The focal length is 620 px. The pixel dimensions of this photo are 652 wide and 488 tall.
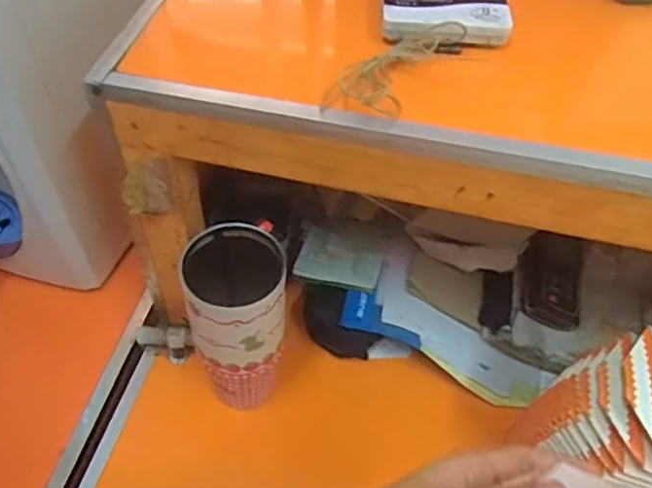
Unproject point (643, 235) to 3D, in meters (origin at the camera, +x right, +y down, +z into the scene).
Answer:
(0.205, -0.007, 0.451)

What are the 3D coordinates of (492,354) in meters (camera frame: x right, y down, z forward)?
(0.173, 0.117, 0.710)

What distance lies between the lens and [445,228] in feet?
2.33

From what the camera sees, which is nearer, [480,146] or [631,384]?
[480,146]

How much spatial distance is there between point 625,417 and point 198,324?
32.8 cm

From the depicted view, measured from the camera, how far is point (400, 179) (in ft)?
1.54

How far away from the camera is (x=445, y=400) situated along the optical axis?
0.70 metres

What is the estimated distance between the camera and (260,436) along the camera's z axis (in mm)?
691

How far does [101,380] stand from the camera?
687mm

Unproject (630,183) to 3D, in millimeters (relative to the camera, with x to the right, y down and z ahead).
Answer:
(186, -39, 424)

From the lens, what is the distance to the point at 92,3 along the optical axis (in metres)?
0.57

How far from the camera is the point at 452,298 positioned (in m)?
0.76

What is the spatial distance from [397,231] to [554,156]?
34.8 centimetres

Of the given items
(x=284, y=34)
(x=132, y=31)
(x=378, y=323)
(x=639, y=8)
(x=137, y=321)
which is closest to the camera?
(x=132, y=31)

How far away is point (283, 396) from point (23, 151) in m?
0.39

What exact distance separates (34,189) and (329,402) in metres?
0.40

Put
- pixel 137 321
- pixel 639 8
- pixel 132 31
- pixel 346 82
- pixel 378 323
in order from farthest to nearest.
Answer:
pixel 137 321 → pixel 378 323 → pixel 639 8 → pixel 132 31 → pixel 346 82

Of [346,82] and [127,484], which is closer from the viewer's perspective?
[346,82]

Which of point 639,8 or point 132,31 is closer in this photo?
point 132,31

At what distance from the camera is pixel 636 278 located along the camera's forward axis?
2.577 ft

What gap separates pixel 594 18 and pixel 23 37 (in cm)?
49.4

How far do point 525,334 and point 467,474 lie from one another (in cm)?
37.4

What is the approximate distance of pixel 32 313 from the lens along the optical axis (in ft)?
2.46
